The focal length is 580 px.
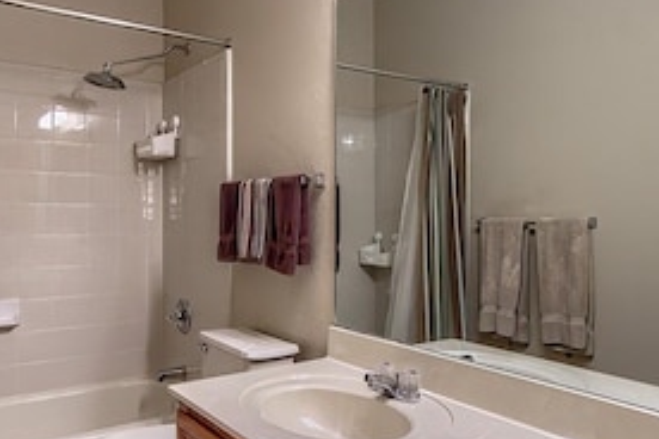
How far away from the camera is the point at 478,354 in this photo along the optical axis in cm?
142

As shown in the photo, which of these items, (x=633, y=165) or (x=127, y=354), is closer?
(x=633, y=165)

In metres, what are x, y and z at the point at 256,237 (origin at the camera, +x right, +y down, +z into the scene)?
(-0.26, 0.06, 2.08)

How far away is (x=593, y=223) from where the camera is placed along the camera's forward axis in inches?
47.4

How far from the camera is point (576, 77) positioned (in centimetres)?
122

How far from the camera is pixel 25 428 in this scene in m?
2.66

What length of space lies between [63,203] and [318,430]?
75.8 inches

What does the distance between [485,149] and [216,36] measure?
5.19 feet

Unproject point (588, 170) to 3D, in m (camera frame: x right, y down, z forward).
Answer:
(0.55, -0.10, 1.21)

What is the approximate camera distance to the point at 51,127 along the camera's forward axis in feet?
9.16

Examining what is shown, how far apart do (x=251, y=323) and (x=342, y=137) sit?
0.87 meters

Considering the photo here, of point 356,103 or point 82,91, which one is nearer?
point 356,103

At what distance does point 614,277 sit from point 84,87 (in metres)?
2.59

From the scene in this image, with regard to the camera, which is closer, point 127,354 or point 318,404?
point 318,404

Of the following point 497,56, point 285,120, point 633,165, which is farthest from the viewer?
point 285,120

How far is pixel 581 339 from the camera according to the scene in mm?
1215

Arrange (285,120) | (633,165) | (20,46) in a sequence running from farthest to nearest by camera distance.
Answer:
(20,46) → (285,120) → (633,165)

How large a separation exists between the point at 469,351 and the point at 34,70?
7.94 ft

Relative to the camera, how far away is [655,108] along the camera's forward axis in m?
1.09

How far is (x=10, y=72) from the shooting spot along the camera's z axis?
269cm

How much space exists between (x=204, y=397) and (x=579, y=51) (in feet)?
3.90

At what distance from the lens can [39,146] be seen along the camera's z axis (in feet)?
9.07

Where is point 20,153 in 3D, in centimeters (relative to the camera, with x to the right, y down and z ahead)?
(-145, -31, 272)
